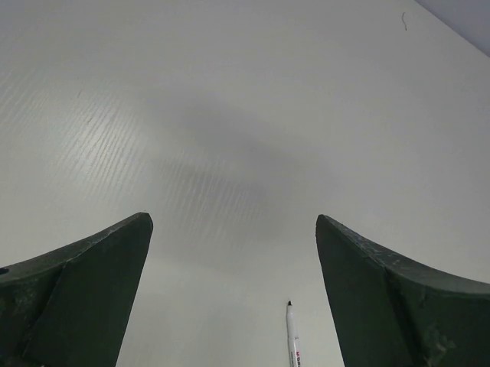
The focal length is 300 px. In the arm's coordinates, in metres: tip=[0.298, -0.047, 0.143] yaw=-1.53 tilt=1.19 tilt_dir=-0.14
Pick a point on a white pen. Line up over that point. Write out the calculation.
White pen: pixel (293, 339)
Spot straight below the gripper: (189, 244)
Gap right in the picture ~ 0.102 m
Gap up in the picture ~ -0.085 m
Picture right, in the arm's axes = (cos(yaw), sin(yaw)) = (cos(-1.53), sin(-1.53)) = (0.041, -0.999)
Picture up, in the arm's axes = (-sin(yaw), cos(yaw)) = (0.999, 0.041)
Move = gap right * picture right + gap up * picture up = 0.102 * (0.041, -0.999) + (-0.085) * (0.999, 0.041) = (-0.081, -0.105) m
Goal = tip + move = (0.298, -0.047) + (-0.081, -0.105) = (0.217, -0.152) m
Distance to move = sqrt((-0.081)**2 + (-0.105)**2) = 0.133 m
Lined up already (within 0.02 m)? 0.133 >= 0.02, so no
